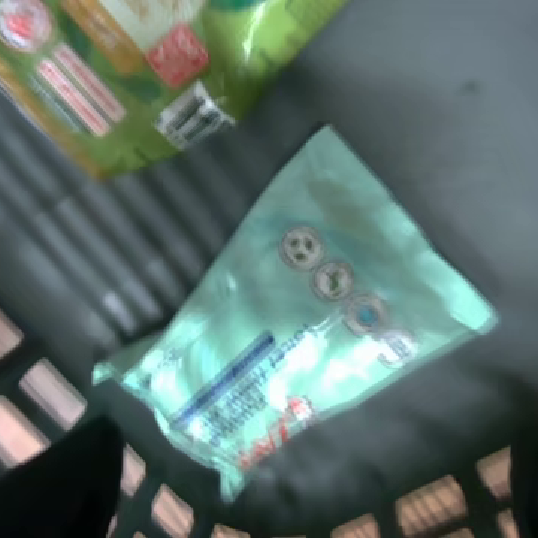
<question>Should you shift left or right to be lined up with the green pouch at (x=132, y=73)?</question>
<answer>Looks like left.</answer>
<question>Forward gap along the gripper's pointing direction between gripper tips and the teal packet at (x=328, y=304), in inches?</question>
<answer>Still 2.7 in.</answer>
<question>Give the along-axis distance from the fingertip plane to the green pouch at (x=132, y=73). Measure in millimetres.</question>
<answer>68 mm ahead.</answer>
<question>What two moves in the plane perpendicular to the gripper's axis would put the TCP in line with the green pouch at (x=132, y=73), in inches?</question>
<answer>It's 1.8 in to the left and 2.5 in up in the gripper's frame.</answer>
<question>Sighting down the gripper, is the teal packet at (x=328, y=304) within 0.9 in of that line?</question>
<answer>Yes.</answer>
